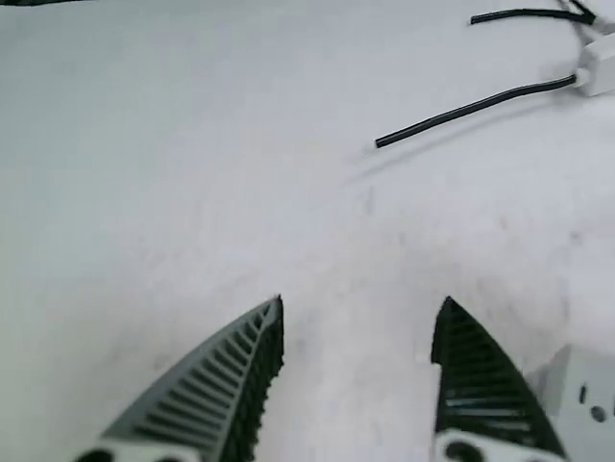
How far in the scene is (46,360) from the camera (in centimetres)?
19.9

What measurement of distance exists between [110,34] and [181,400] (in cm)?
30.6

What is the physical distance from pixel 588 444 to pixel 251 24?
0.29m

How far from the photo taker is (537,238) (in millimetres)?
200

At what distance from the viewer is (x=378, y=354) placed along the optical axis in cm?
18.3

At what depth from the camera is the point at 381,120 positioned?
24.5cm

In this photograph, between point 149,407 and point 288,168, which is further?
point 288,168

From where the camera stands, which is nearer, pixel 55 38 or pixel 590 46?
pixel 590 46

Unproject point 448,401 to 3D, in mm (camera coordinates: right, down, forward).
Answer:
(30, 35, 87)

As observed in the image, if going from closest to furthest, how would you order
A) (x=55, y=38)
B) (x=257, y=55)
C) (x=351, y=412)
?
(x=351, y=412) → (x=257, y=55) → (x=55, y=38)

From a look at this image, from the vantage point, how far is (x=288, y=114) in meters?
0.26

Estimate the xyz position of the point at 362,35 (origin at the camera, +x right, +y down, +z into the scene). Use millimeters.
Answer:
(41, -121, 280)

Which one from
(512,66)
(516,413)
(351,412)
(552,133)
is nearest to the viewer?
(516,413)

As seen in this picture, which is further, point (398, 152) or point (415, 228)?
point (398, 152)

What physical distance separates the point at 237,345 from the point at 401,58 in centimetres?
22.0

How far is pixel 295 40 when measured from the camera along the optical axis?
0.29m

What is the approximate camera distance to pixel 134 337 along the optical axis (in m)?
0.20

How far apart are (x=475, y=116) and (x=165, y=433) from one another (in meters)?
0.22

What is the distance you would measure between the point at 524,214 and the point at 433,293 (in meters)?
0.06

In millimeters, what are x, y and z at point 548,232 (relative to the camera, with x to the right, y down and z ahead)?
(114, 3, 201)

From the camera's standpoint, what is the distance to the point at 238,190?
0.23 m

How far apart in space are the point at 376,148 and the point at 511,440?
0.583ft

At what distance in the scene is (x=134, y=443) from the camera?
7.8 centimetres
